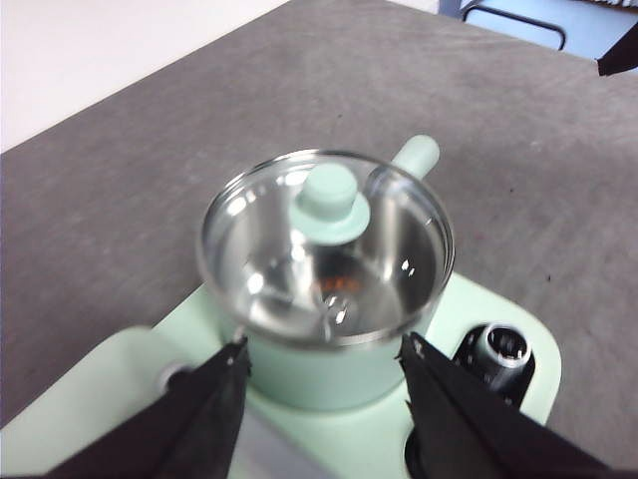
Along the direction of approach, how far does the steamer @ (330, 288) lie ahead of the tips? A rough figure will do. Don't use digits.
Answer: Seven inches
